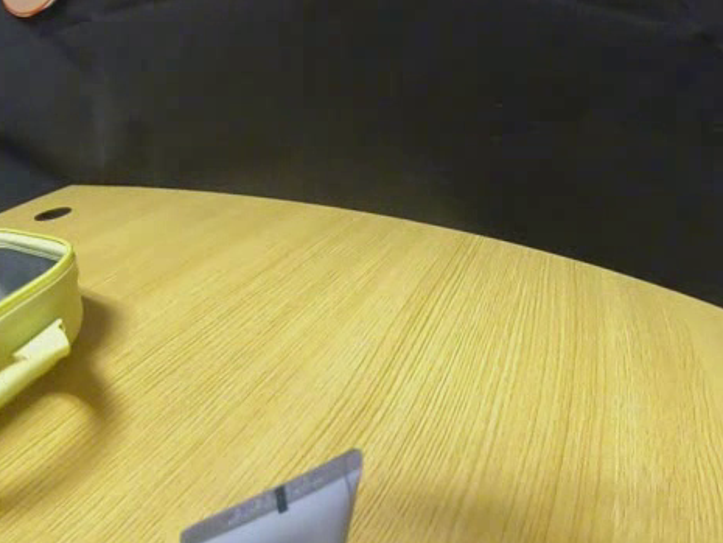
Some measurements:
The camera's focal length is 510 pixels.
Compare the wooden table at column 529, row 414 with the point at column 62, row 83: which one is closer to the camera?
That would be the wooden table at column 529, row 414.
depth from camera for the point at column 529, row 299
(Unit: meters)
Looks like 0.424m.
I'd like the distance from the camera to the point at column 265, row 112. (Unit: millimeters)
Roughly 571mm from the viewpoint.
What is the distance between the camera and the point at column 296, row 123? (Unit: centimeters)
56.7cm or so.
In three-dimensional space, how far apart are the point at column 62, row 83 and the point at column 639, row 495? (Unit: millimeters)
About 791mm.
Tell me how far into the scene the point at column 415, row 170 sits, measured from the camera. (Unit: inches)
Roughly 21.8in.
